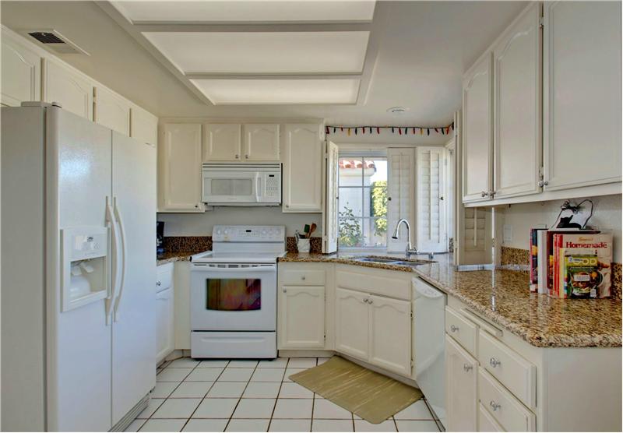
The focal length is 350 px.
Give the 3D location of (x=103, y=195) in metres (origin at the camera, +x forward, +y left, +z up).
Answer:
(1.77, 1.05, 0.10)

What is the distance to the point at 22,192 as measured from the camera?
149cm

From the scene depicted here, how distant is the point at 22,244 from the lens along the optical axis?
4.89ft

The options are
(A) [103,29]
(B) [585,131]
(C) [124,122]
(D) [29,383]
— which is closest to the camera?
(B) [585,131]

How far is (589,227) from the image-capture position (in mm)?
1613

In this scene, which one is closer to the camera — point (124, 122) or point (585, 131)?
point (585, 131)

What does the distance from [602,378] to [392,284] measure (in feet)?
4.97

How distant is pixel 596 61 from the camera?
1.18 m

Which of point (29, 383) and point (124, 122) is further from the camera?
point (124, 122)

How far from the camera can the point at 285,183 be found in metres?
3.31

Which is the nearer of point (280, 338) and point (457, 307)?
point (457, 307)

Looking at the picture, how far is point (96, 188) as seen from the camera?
68.0 inches

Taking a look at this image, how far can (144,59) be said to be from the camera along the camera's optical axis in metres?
2.09

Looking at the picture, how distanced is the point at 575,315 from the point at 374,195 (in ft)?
8.26

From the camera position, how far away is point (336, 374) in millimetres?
2686

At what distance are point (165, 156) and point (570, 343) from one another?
10.8 feet

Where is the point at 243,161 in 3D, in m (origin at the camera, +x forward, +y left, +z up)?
(3.32, 0.65, 0.52)

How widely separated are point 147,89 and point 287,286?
1.89 metres

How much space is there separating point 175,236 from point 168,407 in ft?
5.89

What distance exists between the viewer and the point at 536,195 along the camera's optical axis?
61.2 inches

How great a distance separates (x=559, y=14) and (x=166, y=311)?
3.08m

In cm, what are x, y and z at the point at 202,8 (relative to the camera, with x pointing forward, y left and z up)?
(163, 51, 97)

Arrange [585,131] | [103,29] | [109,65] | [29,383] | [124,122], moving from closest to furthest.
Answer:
[585,131] < [29,383] < [103,29] < [109,65] < [124,122]
